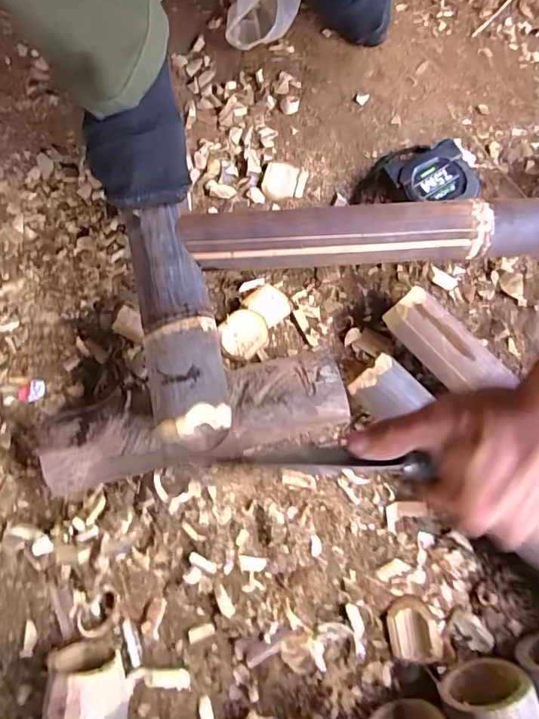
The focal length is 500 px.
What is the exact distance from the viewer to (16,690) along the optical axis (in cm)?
47.9

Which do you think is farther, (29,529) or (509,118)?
(509,118)

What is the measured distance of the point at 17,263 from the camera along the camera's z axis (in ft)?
1.685

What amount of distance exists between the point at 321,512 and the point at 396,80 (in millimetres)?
483

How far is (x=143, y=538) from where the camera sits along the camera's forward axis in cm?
49.1

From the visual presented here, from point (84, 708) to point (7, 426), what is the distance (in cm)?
23.7

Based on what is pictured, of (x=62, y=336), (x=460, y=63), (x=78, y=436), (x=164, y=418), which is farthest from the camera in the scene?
(x=460, y=63)

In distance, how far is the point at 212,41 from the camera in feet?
1.795

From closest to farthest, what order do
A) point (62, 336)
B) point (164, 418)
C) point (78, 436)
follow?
point (164, 418)
point (78, 436)
point (62, 336)

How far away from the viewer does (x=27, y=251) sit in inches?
20.30

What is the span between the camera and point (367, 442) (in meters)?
0.327

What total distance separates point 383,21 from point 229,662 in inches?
27.20

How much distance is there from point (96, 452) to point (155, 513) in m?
0.088

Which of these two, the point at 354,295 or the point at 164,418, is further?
the point at 354,295

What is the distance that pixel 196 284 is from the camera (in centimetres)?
43.3

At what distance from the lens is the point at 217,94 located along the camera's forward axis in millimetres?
539

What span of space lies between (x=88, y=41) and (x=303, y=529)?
1.443ft

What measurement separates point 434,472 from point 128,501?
0.299 meters

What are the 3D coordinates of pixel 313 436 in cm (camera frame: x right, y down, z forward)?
(4.3, 7.2, 51.3)

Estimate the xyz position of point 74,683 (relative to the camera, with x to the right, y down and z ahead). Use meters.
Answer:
(-0.149, 0.241, 0.423)

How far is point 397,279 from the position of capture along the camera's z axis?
53.0cm

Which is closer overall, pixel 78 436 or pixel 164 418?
pixel 164 418

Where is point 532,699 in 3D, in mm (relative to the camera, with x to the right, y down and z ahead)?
(203, 257, 445)
